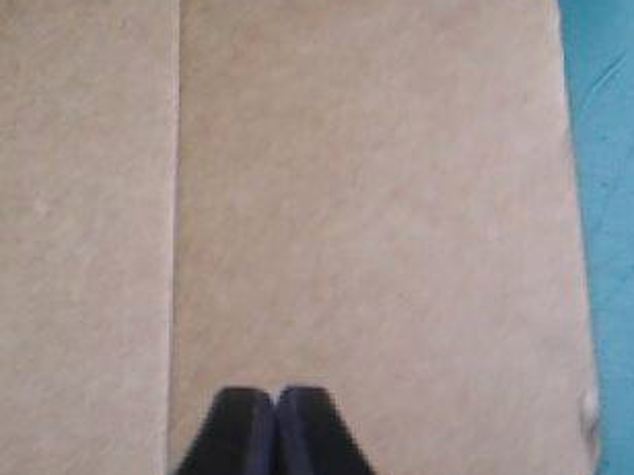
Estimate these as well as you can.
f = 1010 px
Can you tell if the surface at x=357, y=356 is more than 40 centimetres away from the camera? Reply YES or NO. NO
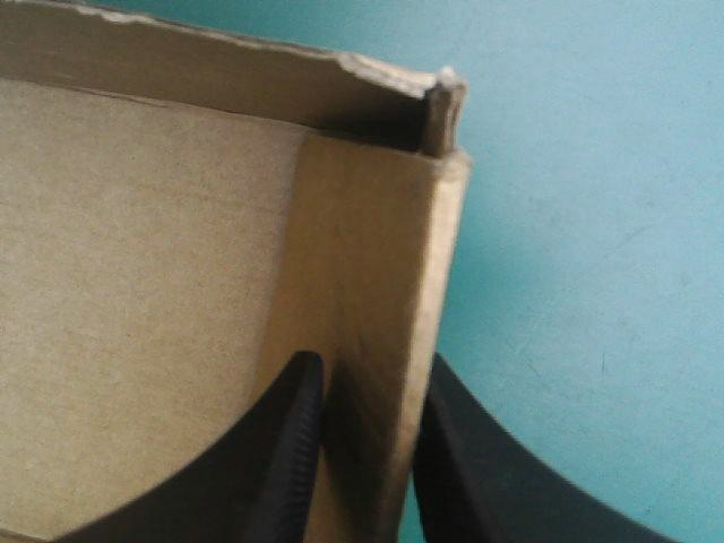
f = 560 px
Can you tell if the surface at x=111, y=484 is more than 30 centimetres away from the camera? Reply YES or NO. NO
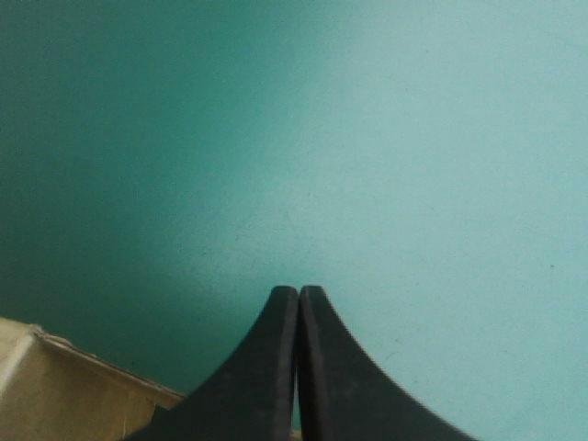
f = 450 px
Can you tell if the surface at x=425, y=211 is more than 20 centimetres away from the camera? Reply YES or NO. YES
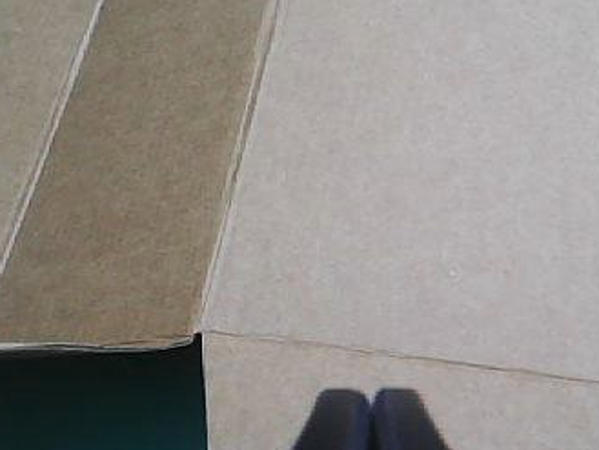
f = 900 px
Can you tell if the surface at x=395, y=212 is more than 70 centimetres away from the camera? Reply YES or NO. NO
